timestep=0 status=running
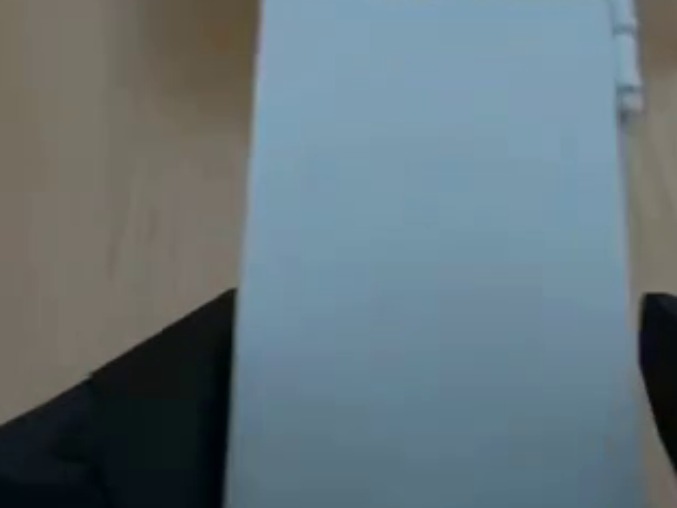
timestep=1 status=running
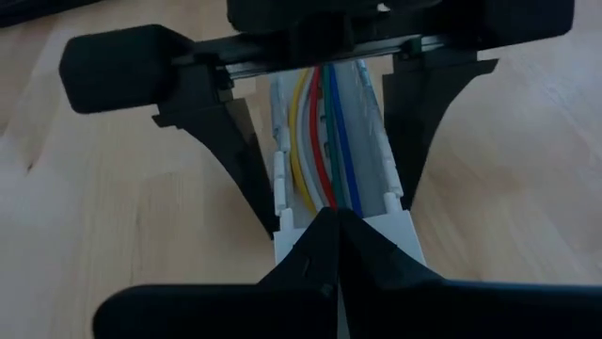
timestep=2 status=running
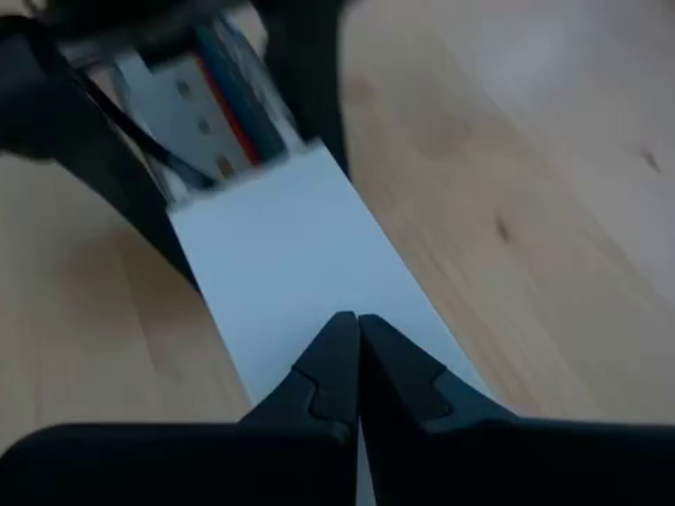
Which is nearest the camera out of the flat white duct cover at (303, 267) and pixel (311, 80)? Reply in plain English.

the flat white duct cover at (303, 267)

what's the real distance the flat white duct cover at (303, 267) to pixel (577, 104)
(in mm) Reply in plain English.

I get 141 mm.

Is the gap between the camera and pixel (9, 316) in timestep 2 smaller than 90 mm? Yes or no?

No.

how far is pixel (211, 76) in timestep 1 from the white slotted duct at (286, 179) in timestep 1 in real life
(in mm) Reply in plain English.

Estimated: 50 mm.

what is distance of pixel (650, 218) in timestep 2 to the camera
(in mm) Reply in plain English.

Around 167 mm.

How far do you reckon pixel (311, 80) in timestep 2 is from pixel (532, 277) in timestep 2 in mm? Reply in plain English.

That's roughly 98 mm.

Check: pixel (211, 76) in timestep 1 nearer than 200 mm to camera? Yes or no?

Yes.

